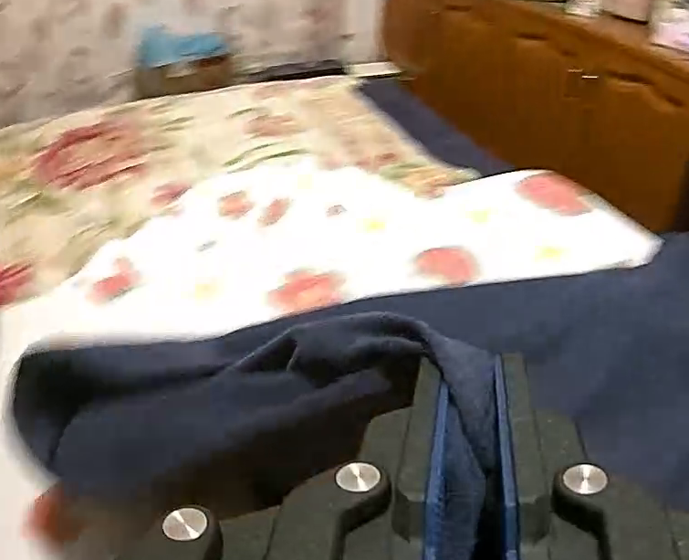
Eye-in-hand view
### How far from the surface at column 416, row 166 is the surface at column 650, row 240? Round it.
70 centimeters

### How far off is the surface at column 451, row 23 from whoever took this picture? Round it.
181 centimeters

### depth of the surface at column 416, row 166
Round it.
110 centimeters

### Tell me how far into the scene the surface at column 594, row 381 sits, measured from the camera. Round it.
29 centimeters

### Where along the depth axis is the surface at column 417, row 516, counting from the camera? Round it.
8 centimeters

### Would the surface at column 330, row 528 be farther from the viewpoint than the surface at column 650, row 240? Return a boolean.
false

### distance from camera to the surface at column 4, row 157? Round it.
111 centimeters

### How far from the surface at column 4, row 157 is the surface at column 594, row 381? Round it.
129 centimeters

